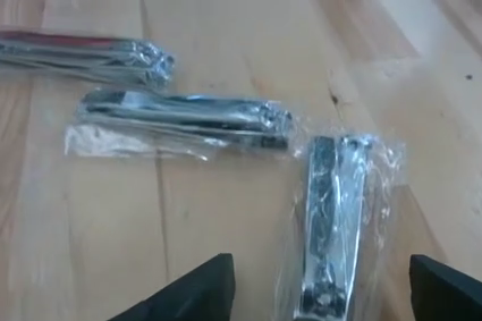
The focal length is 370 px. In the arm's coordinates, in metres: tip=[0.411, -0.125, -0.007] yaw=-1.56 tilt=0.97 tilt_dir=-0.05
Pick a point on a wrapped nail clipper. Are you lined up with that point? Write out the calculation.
Wrapped nail clipper: pixel (332, 231)
Going straight down, the gripper lands at: (326, 271)
Offset right in the image: about 0.002 m
Offset up in the image: about 0.013 m
Image right, in the arm's axes = (cos(yaw), sin(yaw)) = (cos(-1.56), sin(-1.56)) = (0.011, -1.000)
Image up, in the arm's axes = (-sin(yaw), cos(yaw)) = (1.000, 0.011)
Move = offset right * image right + offset up * image up = 0.002 * (0.011, -1.000) + 0.013 * (1.000, 0.011) = (0.013, -0.002) m
Target = tip + move = (0.411, -0.125) + (0.013, -0.002) = (0.424, -0.127) m
Distance to move = sqrt(0.013^2 + (-0.002)^2) = 0.013 m
Lined up (within 0.02 m)? 0.013 < 0.02, so yes
